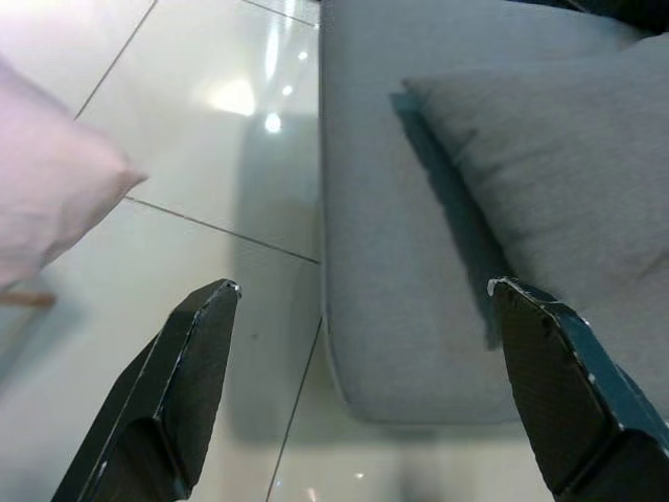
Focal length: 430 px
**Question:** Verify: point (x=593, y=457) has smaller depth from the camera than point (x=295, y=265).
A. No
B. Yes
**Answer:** B.

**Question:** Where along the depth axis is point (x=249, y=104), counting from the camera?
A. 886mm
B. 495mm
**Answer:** A.

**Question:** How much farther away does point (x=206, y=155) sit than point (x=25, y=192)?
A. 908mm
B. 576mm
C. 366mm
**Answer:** B.

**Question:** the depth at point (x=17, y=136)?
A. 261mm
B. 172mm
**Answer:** A.

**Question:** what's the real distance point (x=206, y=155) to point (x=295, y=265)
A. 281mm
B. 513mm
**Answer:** A.

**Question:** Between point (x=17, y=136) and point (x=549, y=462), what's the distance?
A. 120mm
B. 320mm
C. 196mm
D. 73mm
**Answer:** B.

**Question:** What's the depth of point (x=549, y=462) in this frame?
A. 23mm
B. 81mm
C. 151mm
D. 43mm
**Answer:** B.

